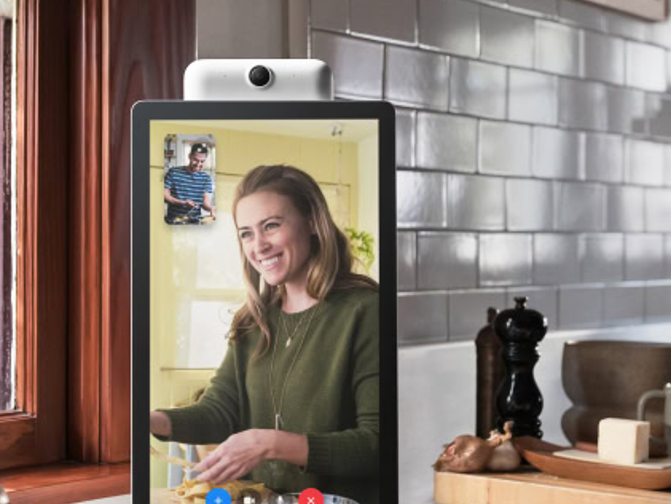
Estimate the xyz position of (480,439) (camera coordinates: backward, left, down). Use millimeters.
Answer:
(-1681, -177, 229)

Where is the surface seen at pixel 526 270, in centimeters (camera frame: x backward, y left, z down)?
(-224, -31, 3)

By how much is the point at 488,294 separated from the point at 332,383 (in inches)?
32.4

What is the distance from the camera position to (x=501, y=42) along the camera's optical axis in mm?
2169

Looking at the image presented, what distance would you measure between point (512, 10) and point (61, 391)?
1007 mm

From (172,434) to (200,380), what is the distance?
0.06 metres

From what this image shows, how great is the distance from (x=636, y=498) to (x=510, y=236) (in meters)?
0.77

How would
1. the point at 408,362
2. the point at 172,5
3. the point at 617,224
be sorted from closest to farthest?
the point at 172,5, the point at 408,362, the point at 617,224

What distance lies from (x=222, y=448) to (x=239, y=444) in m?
0.02

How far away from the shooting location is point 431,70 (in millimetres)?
2014

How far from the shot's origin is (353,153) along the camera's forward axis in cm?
138

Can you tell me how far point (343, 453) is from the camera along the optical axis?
1358mm

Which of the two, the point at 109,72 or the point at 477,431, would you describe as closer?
the point at 109,72

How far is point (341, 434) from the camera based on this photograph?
4.46 ft

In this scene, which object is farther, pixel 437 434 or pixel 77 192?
pixel 437 434

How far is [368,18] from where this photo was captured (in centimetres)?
189

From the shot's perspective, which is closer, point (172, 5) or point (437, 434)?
point (172, 5)

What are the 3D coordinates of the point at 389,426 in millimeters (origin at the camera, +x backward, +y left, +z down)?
(-1370, -54, 175)

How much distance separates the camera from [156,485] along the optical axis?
134 cm

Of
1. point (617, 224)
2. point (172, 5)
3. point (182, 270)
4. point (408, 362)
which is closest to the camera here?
point (182, 270)

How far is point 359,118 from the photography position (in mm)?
1381

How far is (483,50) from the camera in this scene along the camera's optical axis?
2.13 m

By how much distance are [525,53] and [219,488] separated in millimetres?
1122
